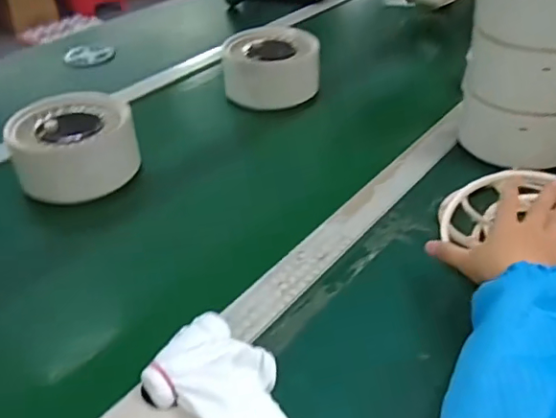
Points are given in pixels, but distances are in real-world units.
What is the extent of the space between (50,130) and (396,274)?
41.9 cm

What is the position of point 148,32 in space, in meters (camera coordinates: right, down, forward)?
(-0.273, -0.371, 1.182)

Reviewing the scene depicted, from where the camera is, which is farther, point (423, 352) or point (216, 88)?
point (216, 88)

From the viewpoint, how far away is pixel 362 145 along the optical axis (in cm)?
104.8

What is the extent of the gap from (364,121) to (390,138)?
0.194 feet

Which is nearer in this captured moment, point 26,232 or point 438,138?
point 26,232

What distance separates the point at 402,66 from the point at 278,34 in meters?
0.282

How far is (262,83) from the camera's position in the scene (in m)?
0.821

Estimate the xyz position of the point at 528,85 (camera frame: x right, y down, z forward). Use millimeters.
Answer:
(264, -130, 592)

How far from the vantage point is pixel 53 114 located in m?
0.688

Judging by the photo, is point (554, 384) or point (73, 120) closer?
point (554, 384)

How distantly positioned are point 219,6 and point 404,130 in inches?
19.75

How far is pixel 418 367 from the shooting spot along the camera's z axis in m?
0.444

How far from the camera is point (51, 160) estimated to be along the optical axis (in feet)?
2.053

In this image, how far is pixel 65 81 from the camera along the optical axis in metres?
1.099

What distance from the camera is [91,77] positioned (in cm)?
112.6

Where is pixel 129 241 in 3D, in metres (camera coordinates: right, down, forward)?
(-0.184, 0.040, 0.701)

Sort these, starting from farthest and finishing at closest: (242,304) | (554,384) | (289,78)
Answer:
(289,78), (242,304), (554,384)

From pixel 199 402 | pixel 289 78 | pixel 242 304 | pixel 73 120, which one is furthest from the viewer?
pixel 289 78

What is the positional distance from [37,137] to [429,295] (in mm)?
460

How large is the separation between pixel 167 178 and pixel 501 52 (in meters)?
0.426

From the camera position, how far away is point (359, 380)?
0.442m

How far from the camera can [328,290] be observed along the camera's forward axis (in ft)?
1.682
